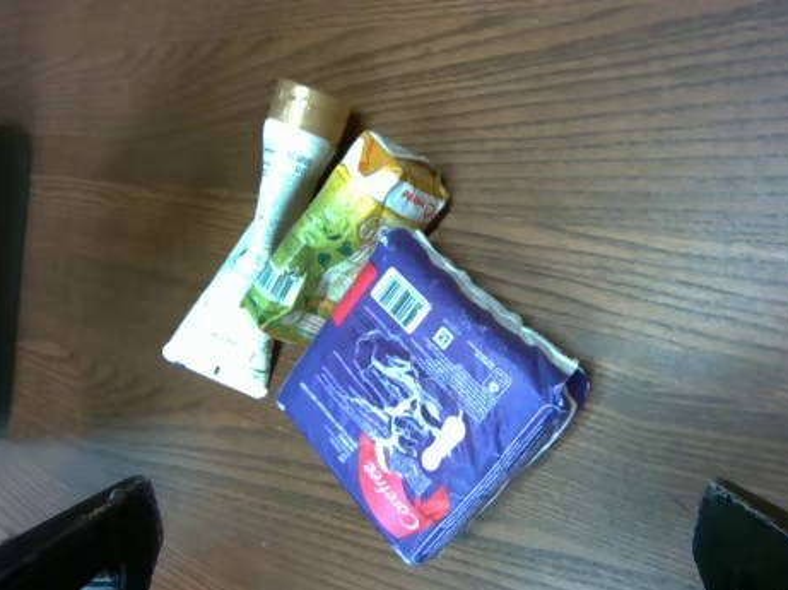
1. From the fingertips, how would one move along the gripper's axes to arrive at the green packet at x=382, y=194? Give it in inches. Digits only. Positive means right and down and forward.
-0.9, -0.1, +8.8
